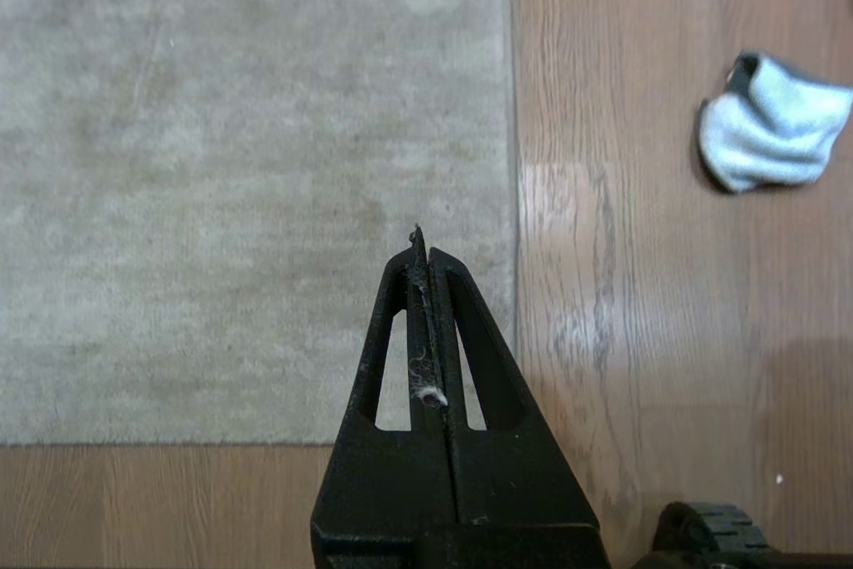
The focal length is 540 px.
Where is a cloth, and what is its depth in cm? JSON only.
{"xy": [771, 124], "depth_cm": 61.0}
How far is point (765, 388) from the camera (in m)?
0.627
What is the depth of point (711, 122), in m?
0.629
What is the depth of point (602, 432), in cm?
62.7
